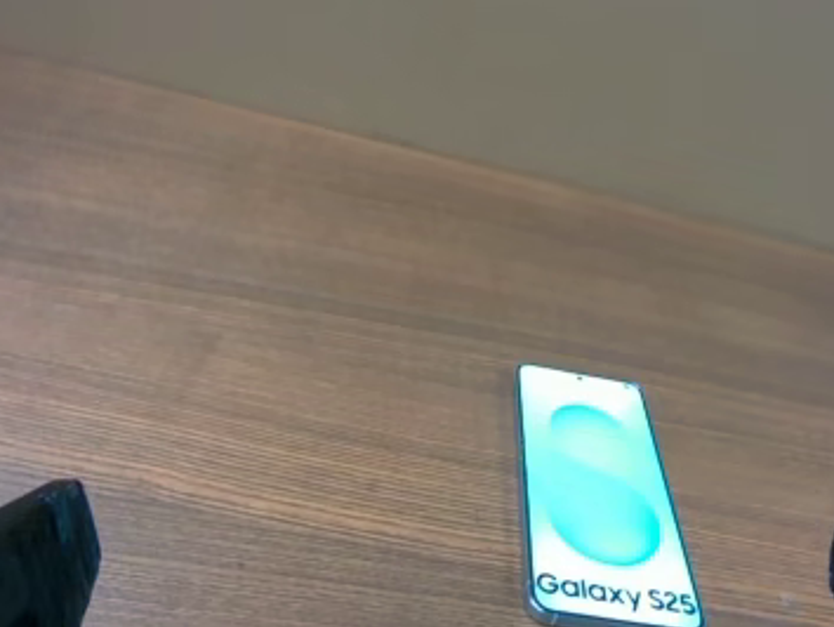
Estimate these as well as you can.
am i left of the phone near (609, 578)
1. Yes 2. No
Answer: 1
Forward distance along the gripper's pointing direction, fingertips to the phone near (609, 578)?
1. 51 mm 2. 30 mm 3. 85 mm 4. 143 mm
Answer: 4
